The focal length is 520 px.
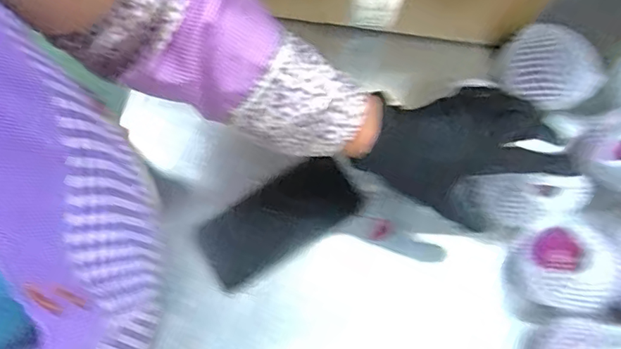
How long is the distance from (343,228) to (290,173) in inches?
3.20

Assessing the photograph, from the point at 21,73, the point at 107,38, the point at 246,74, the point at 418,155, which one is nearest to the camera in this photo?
the point at 21,73

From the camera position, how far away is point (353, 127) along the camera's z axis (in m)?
0.414

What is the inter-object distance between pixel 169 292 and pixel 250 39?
260mm

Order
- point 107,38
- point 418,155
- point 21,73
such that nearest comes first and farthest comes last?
point 21,73
point 107,38
point 418,155

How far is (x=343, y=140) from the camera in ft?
1.370

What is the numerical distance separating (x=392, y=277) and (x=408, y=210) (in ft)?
0.230

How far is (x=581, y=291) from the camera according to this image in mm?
450

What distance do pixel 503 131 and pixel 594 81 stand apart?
0.136 metres

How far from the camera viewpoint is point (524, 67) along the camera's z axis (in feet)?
1.722

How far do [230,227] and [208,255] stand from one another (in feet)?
0.116

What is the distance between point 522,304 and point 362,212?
181 millimetres

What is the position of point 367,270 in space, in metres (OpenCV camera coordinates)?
(0.058, 0.098, 0.526)

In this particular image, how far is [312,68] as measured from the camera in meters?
0.402

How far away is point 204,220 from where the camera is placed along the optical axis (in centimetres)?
53.3

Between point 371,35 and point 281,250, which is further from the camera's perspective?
point 371,35

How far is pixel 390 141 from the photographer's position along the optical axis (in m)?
0.449

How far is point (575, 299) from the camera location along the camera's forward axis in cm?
45.8

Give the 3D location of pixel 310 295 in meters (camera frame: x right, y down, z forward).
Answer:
(0.000, 0.123, 0.523)

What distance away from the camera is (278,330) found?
51.7 centimetres

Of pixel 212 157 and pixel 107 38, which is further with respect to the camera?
pixel 212 157

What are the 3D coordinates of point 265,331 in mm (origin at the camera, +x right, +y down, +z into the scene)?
(-44, 156, 514)

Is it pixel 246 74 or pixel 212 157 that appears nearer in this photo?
pixel 246 74
